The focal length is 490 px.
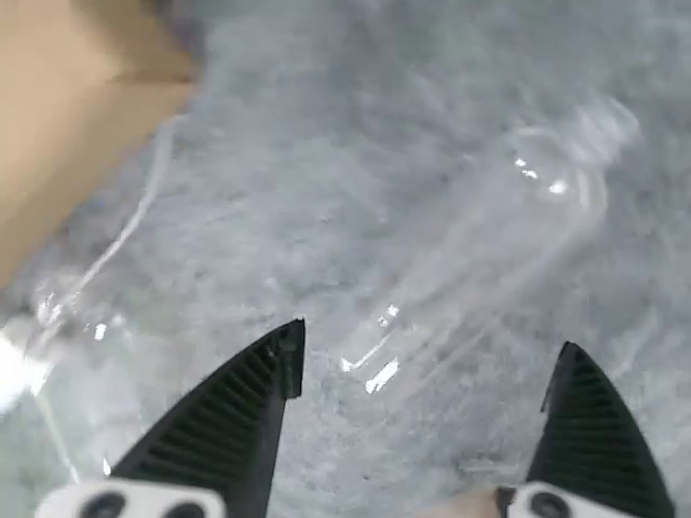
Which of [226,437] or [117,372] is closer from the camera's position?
[226,437]

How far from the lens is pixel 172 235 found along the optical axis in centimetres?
19.3

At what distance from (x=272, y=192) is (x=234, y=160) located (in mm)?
18

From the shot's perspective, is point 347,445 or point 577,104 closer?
point 577,104

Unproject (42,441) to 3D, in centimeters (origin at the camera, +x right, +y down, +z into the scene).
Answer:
(-15.0, 8.7, 23.3)

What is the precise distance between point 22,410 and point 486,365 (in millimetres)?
214

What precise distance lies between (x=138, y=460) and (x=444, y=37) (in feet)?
0.49

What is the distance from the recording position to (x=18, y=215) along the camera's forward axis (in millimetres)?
161

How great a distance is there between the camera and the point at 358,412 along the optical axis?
21.0 centimetres

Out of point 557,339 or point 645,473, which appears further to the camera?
point 557,339

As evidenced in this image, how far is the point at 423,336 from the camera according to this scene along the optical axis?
0.20m

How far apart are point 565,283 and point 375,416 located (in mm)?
95

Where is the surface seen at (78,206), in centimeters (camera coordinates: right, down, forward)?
(-11.0, -2.1, 19.3)

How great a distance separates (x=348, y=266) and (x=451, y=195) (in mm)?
47

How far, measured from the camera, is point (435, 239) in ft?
0.60

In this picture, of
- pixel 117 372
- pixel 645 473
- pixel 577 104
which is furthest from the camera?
pixel 117 372

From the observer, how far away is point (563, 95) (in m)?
0.17

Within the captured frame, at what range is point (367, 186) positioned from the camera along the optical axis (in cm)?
17.9

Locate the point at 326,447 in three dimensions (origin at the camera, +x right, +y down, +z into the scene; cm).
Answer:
(-1.3, 8.3, 21.7)

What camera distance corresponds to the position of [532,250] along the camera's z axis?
0.595 ft

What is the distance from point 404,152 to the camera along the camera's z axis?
17.4 centimetres

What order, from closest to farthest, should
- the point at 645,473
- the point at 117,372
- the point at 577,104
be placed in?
the point at 645,473 → the point at 577,104 → the point at 117,372

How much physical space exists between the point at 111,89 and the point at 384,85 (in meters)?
0.09
